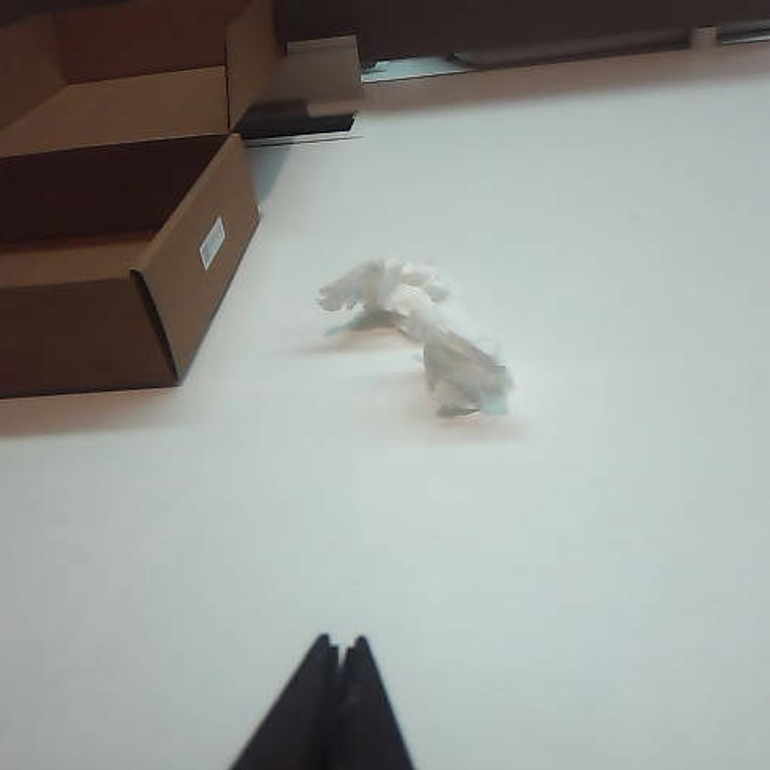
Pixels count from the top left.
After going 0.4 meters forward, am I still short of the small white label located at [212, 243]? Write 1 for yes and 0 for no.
0
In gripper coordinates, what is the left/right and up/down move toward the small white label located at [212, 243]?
left 0.109 meters, then down 0.065 meters
